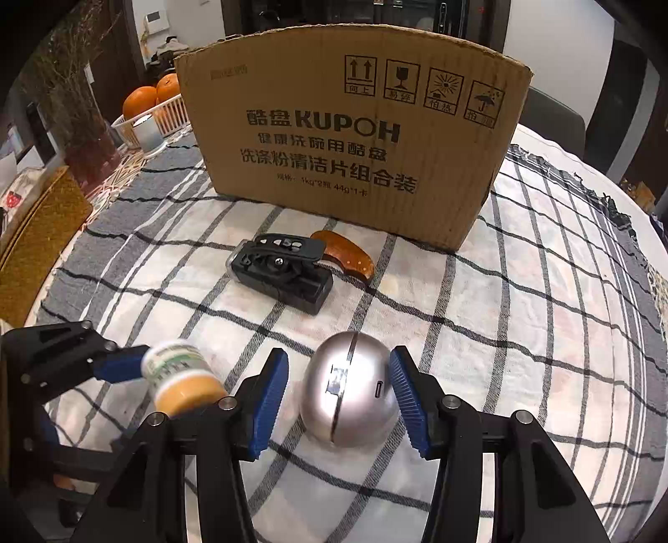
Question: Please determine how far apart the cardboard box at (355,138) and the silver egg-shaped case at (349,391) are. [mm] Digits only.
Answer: 138

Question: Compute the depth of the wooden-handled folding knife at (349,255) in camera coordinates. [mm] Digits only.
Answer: 175

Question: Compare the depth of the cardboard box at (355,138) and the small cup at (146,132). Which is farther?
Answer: small cup

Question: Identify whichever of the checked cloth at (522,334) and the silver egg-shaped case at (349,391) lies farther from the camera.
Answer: checked cloth

